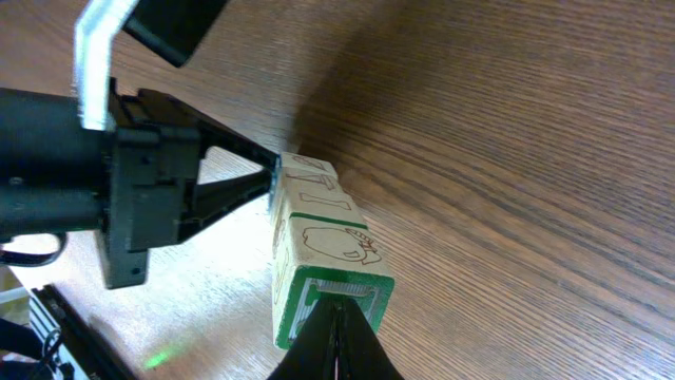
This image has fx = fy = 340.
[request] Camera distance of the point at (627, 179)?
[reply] Close to 135 mm.
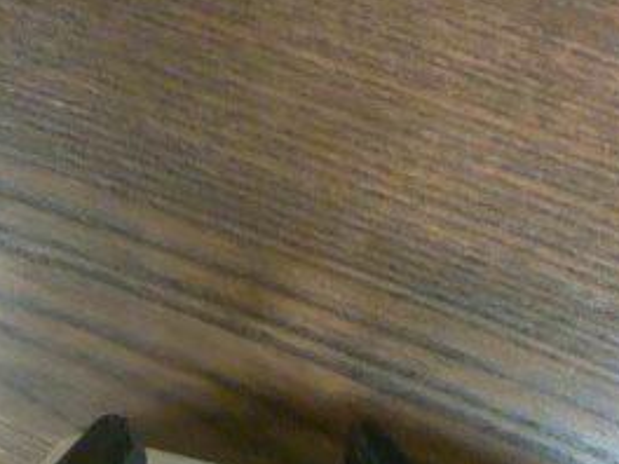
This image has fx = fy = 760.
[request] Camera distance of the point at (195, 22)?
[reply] Close to 116 mm.
